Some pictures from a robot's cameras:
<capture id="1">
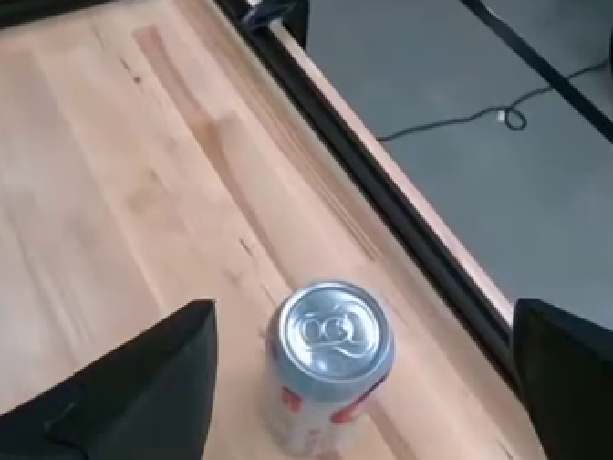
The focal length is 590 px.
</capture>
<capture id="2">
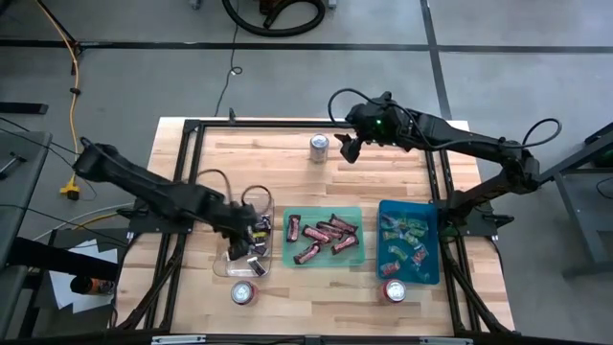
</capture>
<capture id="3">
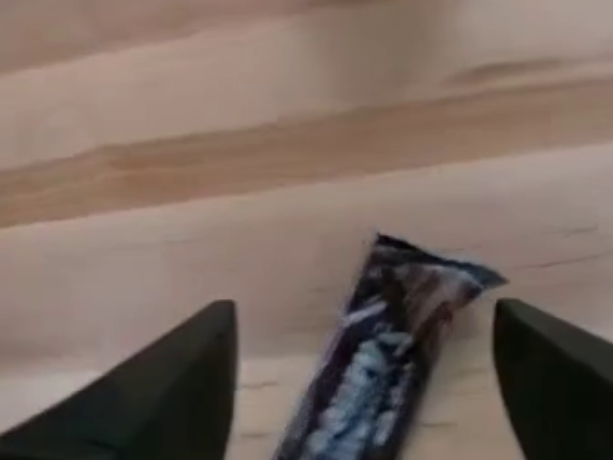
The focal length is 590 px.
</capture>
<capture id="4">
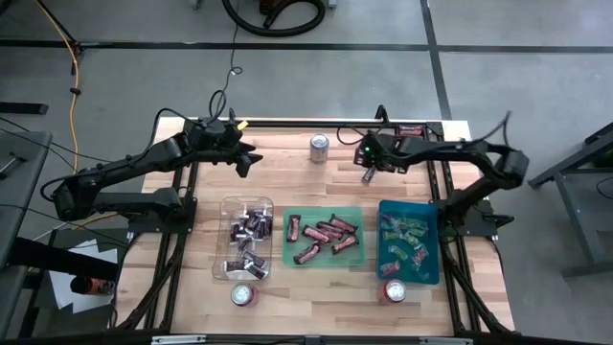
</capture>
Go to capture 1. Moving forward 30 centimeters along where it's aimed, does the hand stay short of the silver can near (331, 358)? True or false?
False
